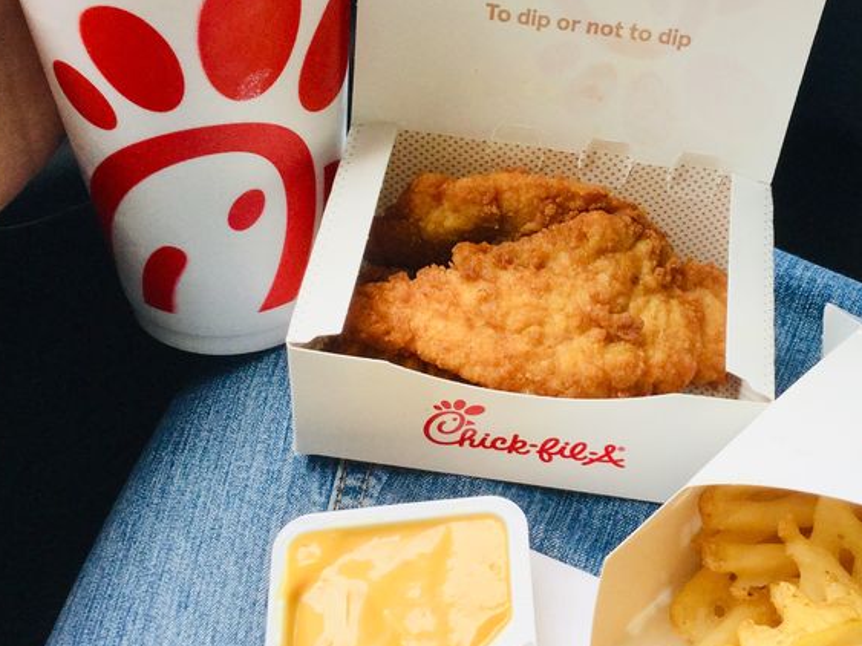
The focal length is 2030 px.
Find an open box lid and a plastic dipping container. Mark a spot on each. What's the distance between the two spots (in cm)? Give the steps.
Open box lid: at (587, 6), depth ≈ 48.1 cm
Plastic dipping container: at (398, 603), depth ≈ 43.2 cm
Difference across the image ≈ 14.1 cm
Depth difference = 48.1 - 43.2 = 4.9 cm
Total distance = sqrt(difference across the image^2 + depth difference^2) = sqrt(14.1^2 + 4.9^2) = 14.9 cm
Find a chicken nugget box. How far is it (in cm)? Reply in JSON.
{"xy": [573, 100], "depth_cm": 49.9}
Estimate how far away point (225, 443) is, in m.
0.481
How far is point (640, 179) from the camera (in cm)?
51.1
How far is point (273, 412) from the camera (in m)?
0.487
